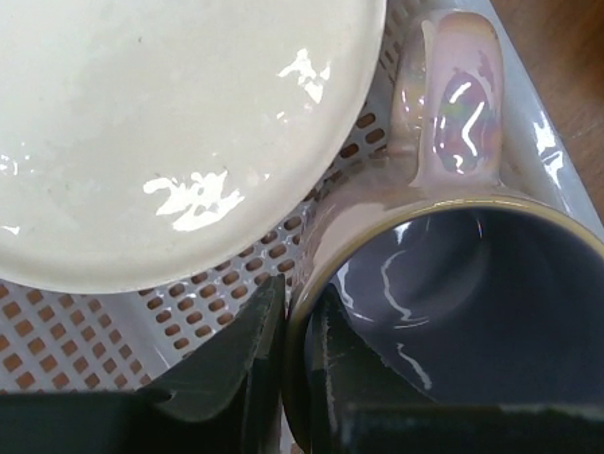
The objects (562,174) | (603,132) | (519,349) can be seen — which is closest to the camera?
(519,349)

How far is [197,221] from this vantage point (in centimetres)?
18.7

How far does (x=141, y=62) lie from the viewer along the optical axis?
18.1 centimetres

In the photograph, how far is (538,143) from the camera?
17.4 cm

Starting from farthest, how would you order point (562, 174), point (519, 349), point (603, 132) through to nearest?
point (603, 132)
point (562, 174)
point (519, 349)

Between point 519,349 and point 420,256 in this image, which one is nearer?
point 519,349

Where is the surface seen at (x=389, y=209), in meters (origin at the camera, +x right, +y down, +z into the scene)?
(0.020, -0.004, 0.116)

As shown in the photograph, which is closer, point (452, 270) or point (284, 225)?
point (452, 270)

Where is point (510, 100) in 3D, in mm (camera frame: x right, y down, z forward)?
(71, -43, 173)

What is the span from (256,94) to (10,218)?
10.2cm

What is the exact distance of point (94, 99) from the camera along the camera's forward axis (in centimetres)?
18.5

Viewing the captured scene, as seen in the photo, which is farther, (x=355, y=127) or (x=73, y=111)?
(x=355, y=127)

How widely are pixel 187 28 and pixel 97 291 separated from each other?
97 millimetres

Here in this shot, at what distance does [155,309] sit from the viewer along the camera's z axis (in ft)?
1.03

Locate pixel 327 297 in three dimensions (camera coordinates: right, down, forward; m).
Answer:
(0.006, 0.016, 0.123)

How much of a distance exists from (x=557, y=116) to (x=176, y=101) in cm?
20.2

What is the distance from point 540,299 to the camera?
0.486ft

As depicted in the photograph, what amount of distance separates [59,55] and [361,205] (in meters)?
0.12

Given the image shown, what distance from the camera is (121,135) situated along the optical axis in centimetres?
18.6

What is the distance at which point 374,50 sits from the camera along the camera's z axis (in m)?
0.17

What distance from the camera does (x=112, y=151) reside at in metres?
0.19

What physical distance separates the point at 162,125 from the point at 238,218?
0.138 ft

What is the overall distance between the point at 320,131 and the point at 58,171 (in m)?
0.10
